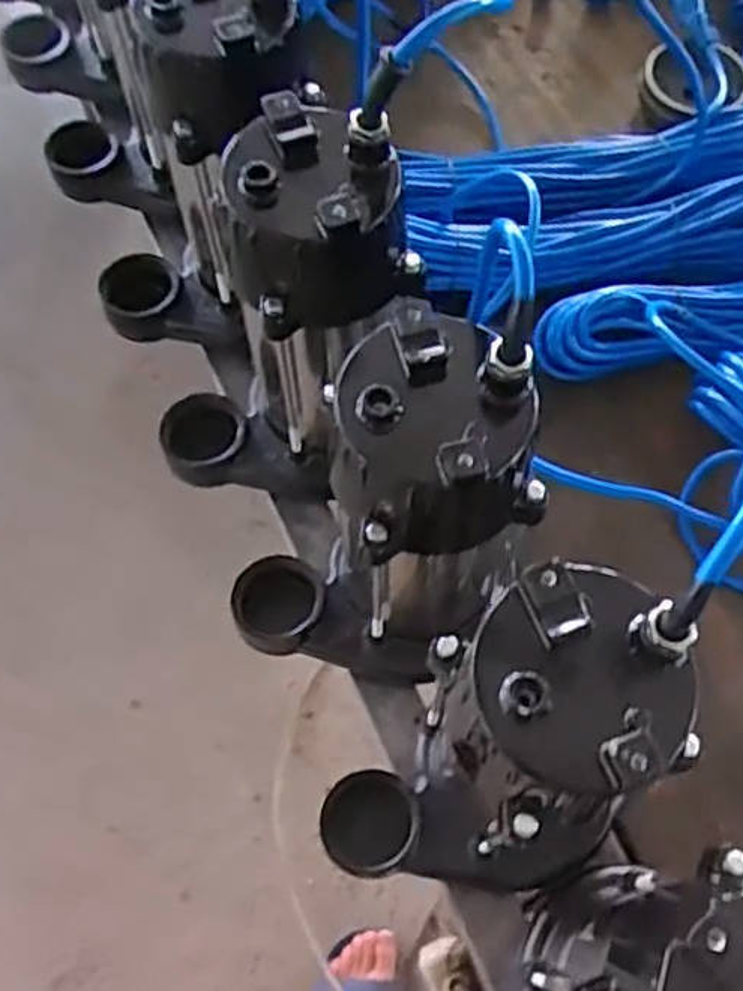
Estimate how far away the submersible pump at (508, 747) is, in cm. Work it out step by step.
Endpoints: (368, 879), (670, 600)
Real size ≈ 18.6 cm
Size in the image = √((670 - 368)² + (879 - 600)²) = 411 px
Focal length ≈ 900 px
Distance from the camera = focal length · real size / size in the image = 900 · 18.6 / 411 = 40.7 cm
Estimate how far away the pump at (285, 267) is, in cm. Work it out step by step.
Endpoints: (340, 112), (256, 489)
Real size ≈ 21.6 cm
Size in the image = √((340 - 256)² + (489 - 112)²) = 386 px
Distance from the camera = focal length · real size / size in the image = 900 · 21.6 / 386 = 50.4 cm
